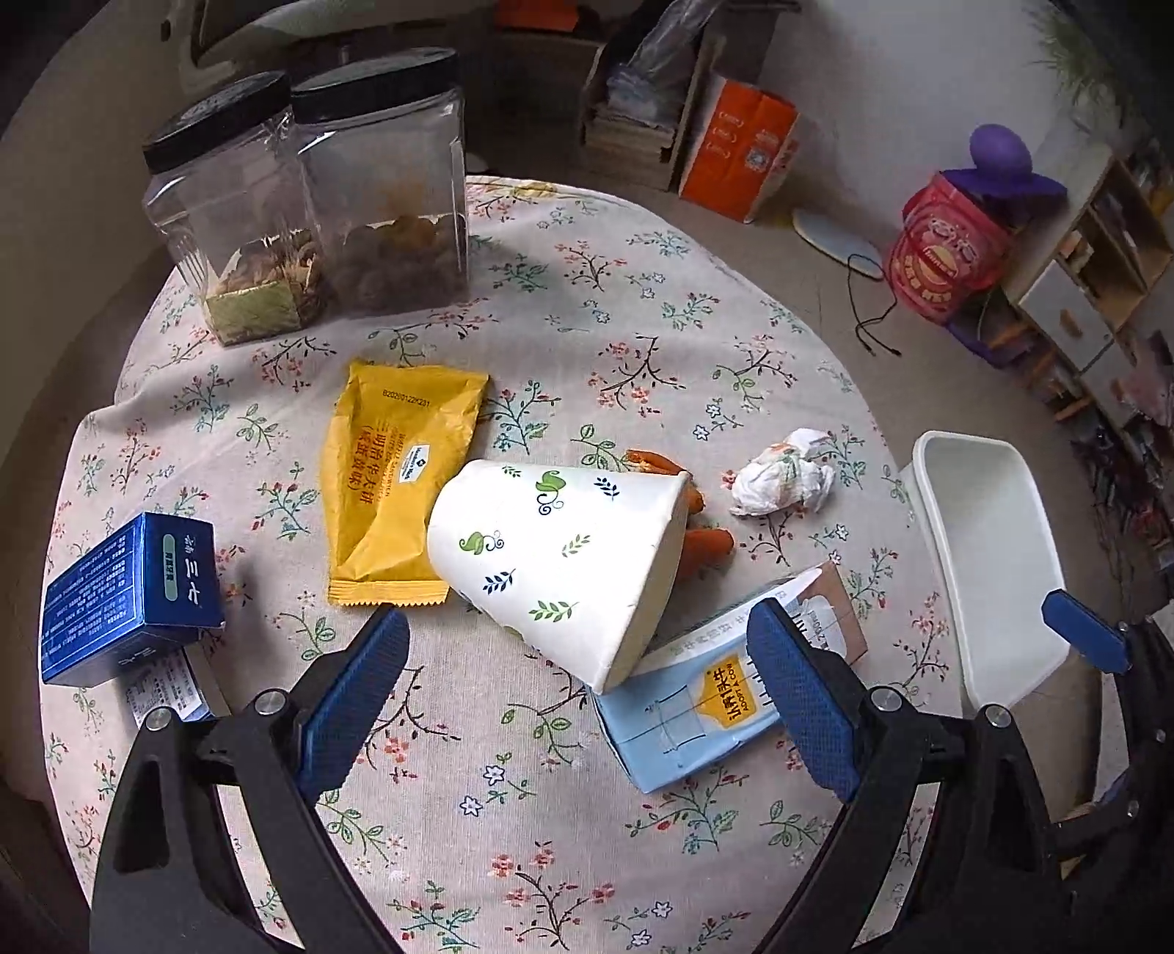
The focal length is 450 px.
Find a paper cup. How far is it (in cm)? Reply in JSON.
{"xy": [569, 555], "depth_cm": 13.4}
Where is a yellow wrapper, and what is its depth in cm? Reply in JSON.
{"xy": [401, 425], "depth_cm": 20.9}
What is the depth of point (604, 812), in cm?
15.2
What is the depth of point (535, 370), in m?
0.24
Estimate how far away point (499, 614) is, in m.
0.14
